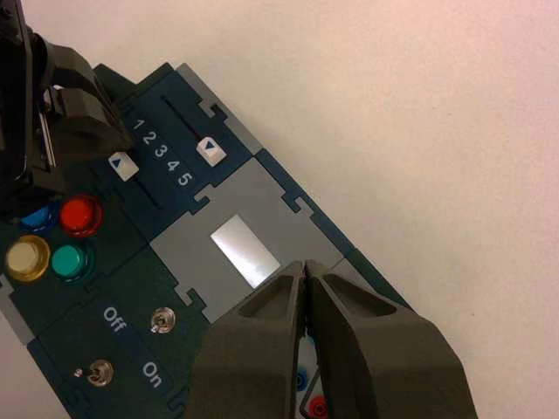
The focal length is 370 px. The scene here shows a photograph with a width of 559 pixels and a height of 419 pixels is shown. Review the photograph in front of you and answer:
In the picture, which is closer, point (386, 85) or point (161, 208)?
point (161, 208)

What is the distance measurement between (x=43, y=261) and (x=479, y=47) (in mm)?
440

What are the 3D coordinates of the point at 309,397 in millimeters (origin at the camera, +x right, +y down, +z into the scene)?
(19, 120, 235)

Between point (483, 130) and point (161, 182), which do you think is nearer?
point (161, 182)

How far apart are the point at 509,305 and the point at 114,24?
48.8cm

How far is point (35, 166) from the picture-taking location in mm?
156

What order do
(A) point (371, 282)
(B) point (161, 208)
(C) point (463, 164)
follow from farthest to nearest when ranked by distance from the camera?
(C) point (463, 164) > (B) point (161, 208) > (A) point (371, 282)

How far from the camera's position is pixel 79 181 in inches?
10.91

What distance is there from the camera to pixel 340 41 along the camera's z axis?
38.8 cm

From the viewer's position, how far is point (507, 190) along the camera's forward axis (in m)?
0.340

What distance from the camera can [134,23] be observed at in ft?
1.347

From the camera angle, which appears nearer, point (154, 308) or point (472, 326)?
point (154, 308)

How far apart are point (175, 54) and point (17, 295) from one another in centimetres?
27.5

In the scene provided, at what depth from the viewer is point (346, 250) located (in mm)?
254

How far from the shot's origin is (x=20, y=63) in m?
0.161

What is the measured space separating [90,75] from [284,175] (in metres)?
0.138

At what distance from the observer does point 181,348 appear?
24.7 cm

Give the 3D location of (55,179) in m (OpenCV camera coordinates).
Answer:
(-0.098, -0.013, 0.163)

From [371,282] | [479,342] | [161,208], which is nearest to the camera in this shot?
[371,282]

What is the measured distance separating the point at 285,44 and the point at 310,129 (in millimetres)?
101

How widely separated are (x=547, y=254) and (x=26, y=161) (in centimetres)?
38.6

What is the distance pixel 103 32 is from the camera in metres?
0.410

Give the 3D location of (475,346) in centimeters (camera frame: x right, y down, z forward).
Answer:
(16.6, 11.6, 31.1)
